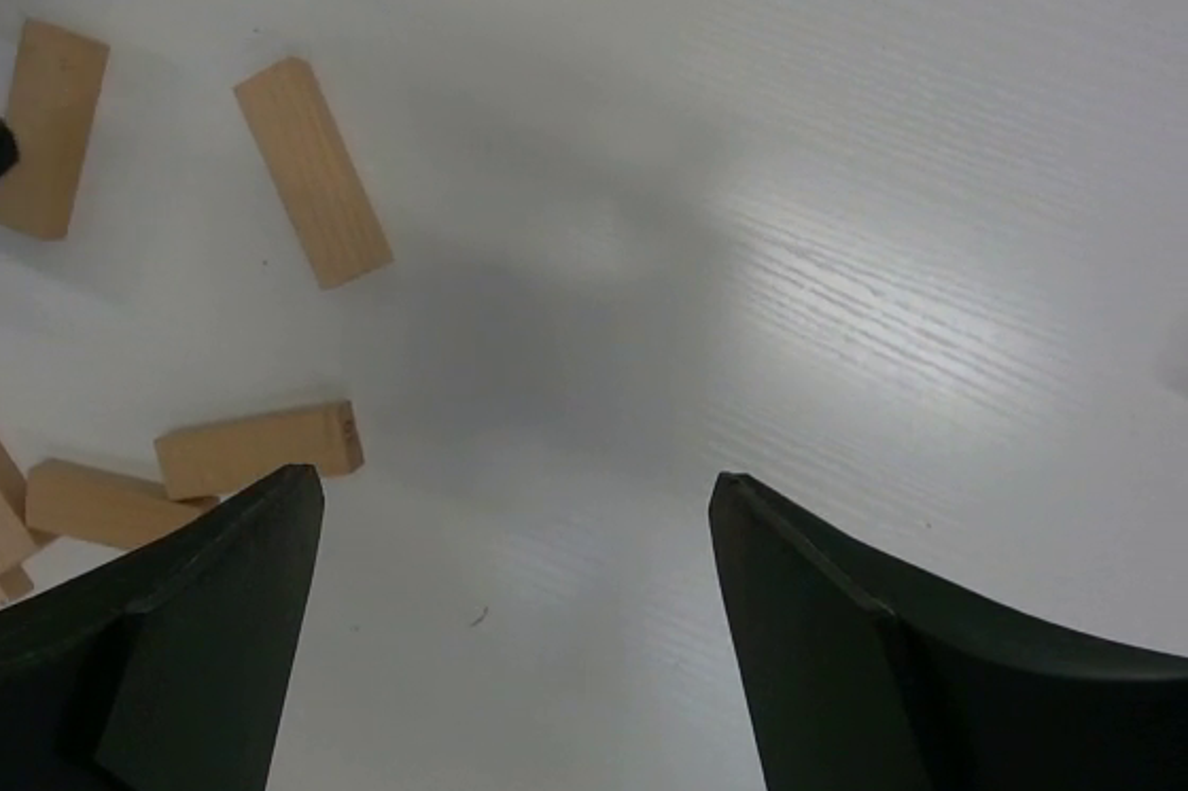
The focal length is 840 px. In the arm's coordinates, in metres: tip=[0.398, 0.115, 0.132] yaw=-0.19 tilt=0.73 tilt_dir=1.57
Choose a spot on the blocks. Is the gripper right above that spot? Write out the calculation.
Blocks: pixel (312, 170)
Where the gripper would land: (584, 375)
Error right in the picture ≈ -0.091 m
Error up in the picture ≈ 0.070 m
Picture right, in the arm's axes = (cos(yaw), sin(yaw)) = (cos(-0.19), sin(-0.19)) = (0.982, -0.189)
Picture up, in the arm's axes = (-sin(yaw), cos(yaw)) = (0.189, 0.982)
Move = error right * picture right + error up * picture up = -0.091 * (0.982, -0.189) + 0.070 * (0.189, 0.982) = (-0.076, 0.086) m
New position = tip + move = (0.398, 0.115) + (-0.076, 0.086) = (0.322, 0.201) m
Distance to move = sqrt((-0.076)^2 + 0.086^2) = 0.115 m
Lined up (within 0.02 m)? 0.115 >= 0.02, so no
